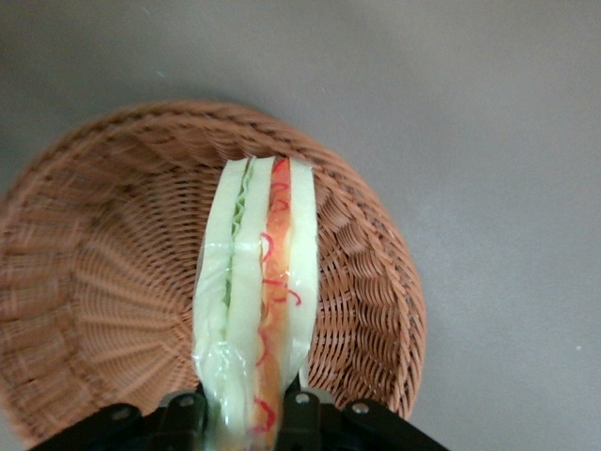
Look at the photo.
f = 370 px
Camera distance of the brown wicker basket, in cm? About 26.2 cm from the camera.
